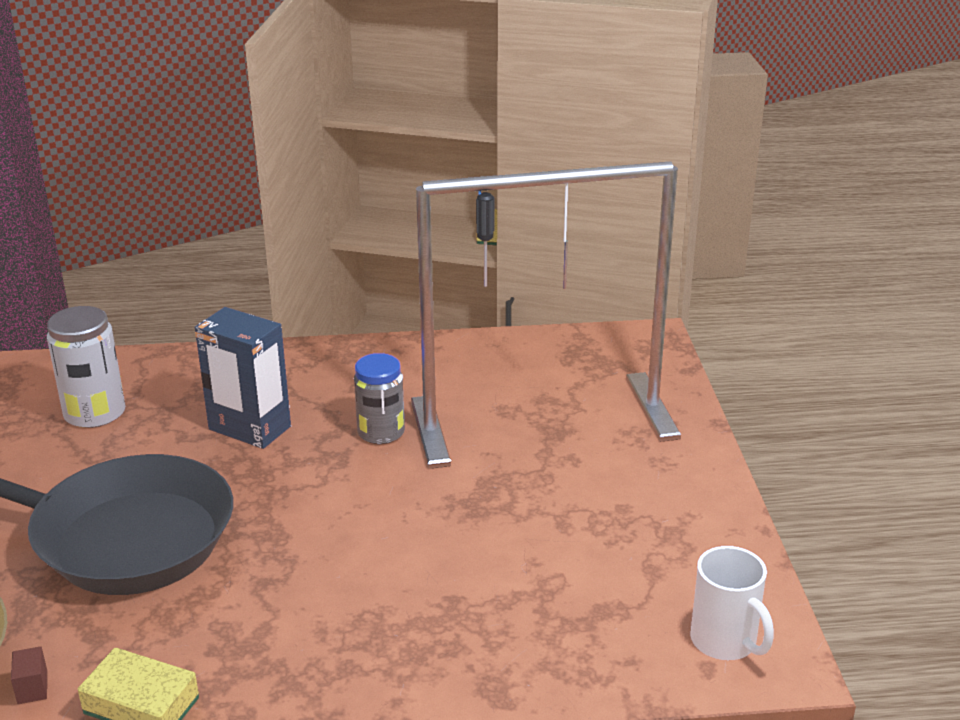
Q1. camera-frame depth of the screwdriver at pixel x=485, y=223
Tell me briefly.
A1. Estimated at 5.3 feet.

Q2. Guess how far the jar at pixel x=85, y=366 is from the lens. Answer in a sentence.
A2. That's 5.7 feet.

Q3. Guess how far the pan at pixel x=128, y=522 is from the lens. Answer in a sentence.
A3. That's 5.3 feet.

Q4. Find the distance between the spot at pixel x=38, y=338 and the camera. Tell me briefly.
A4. 9.3 feet or so.

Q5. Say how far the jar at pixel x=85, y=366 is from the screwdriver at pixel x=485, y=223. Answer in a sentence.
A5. That's roughly 1.9 feet.

